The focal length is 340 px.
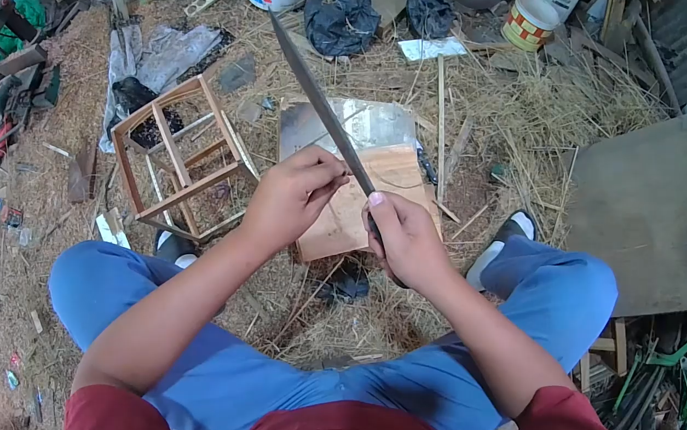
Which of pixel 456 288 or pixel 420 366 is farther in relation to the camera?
pixel 420 366

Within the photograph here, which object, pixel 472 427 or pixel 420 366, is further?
pixel 420 366

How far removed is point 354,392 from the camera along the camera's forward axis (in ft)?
1.446

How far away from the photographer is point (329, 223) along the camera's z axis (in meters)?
0.646

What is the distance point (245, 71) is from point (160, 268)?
2.272 ft

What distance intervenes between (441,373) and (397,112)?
1.858ft

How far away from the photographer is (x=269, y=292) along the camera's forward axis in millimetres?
822

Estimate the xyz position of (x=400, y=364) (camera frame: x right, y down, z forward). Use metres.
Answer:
(0.093, 0.235, 0.491)

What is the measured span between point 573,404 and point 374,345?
61.1cm

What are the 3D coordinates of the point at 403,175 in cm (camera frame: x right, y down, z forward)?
(12.6, -8.3, 70.0)

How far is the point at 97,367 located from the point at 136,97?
2.750 ft

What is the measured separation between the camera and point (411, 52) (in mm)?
972

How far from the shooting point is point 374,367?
498 mm

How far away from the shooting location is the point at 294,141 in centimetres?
68.8

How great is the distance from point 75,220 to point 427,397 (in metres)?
1.077

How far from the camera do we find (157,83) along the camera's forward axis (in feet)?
2.876

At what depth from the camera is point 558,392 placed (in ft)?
0.948

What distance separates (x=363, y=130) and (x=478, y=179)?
0.448 metres

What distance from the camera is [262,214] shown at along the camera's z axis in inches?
13.83

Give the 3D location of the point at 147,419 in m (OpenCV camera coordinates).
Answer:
(-0.182, 0.191, 0.232)

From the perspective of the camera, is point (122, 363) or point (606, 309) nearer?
point (122, 363)
